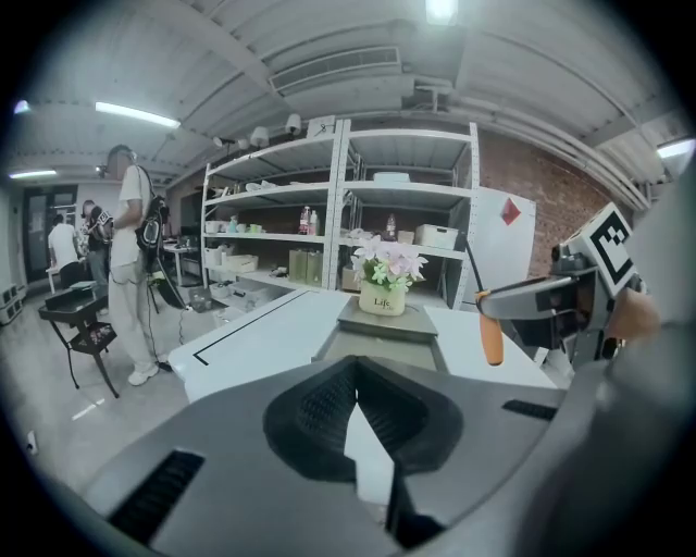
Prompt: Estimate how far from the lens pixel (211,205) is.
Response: Depth: 1.7 m.

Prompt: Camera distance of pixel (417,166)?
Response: The camera is 1.4 m from pixel (417,166).

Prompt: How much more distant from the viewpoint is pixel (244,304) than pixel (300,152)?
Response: Just about 0.2 m.

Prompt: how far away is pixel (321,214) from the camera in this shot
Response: Looks like 1.8 m.

